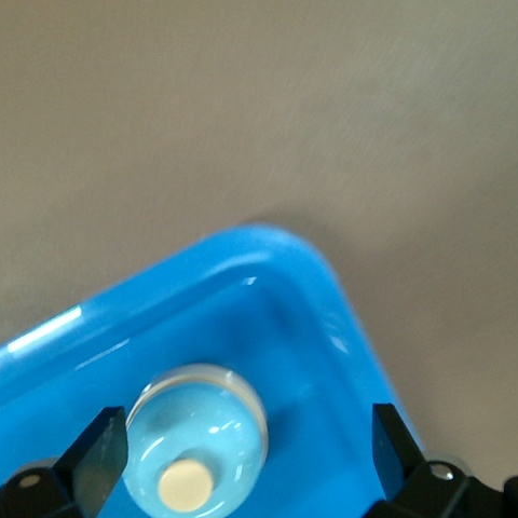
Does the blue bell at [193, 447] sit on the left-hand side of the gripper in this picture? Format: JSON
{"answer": true}

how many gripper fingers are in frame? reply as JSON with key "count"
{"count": 2}

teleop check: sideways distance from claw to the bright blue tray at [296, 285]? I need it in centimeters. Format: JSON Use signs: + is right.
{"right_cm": 1.9}

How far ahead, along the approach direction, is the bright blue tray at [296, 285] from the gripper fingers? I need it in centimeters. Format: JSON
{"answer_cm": 1.0}

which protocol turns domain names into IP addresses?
DNS

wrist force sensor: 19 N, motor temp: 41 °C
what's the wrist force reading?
19 N

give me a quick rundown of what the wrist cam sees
A glossy blue tray with a rounded corner sits on a plain beige-brown surface. Inside it is a round, shiny light blue object with a cream knob in the middle and a pale rim. Two black gripper fingers show at the bottom left and bottom right.

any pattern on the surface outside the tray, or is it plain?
Plain, no bold pattern

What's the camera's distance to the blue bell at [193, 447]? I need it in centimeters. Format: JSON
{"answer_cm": 16.1}

